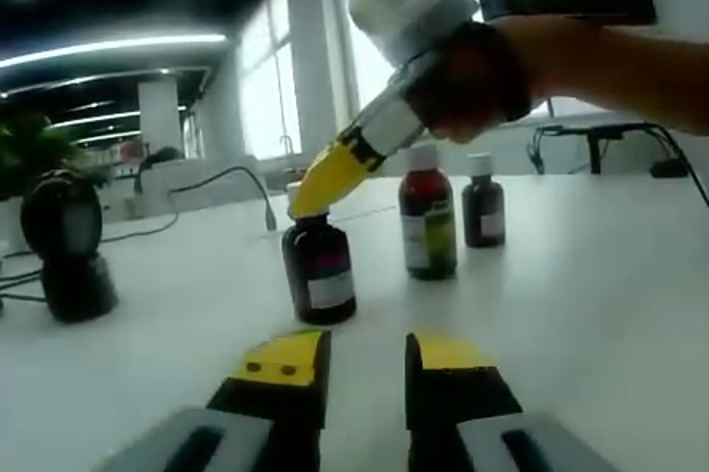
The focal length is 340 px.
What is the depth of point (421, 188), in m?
0.273
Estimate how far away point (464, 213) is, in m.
0.354
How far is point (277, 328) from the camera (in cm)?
22.1
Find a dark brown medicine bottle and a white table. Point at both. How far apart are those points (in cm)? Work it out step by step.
Dark brown medicine bottle: pixel (319, 271), depth ≈ 21.7 cm
White table: pixel (584, 328), depth ≈ 15.8 cm
Offset in the image plane ≈ 16.3 cm
Depth offset = 21.7 − 15.8 = 5.9 cm
Straight-line distance = √(offset in the image plane² + depth offset²) = √(16.3² + 5.9²) = 17.3 cm
